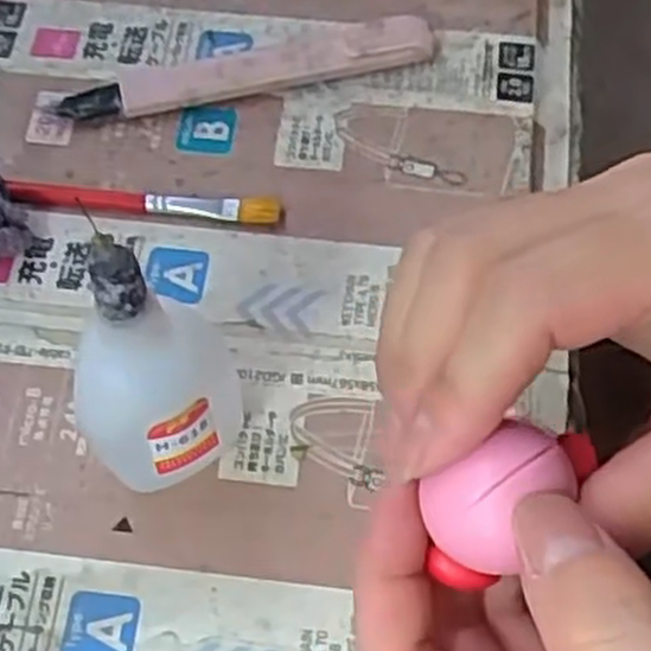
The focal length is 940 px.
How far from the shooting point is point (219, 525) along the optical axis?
266mm

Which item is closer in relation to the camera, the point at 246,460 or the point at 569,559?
the point at 569,559

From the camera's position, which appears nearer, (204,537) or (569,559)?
(569,559)

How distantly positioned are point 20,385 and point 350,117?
14.7 centimetres

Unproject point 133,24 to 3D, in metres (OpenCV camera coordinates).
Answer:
(-0.073, -0.114, 0.361)

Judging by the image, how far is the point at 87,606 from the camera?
10.02 inches

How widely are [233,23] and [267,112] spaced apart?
1.85 inches

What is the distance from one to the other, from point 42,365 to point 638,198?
19.0 centimetres

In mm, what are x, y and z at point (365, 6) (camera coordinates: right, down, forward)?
(15, -120, 363)

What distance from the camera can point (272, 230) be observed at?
0.31m

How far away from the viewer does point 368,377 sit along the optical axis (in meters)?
0.29

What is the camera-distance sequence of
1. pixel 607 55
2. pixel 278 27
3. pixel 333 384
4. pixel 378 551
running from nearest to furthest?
1. pixel 378 551
2. pixel 333 384
3. pixel 278 27
4. pixel 607 55

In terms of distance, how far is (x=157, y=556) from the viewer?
261 millimetres

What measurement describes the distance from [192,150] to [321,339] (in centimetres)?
8.9

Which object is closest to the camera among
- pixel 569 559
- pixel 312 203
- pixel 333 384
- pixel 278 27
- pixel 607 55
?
pixel 569 559

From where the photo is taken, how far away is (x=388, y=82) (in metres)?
0.35

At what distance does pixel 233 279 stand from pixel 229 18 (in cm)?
11.6

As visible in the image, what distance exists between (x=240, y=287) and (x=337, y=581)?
0.10 meters

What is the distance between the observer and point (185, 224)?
0.31 m

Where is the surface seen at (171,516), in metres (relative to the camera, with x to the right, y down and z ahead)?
(-0.045, 0.055, 0.267)

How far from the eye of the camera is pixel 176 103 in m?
0.34

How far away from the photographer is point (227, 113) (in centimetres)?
33.8
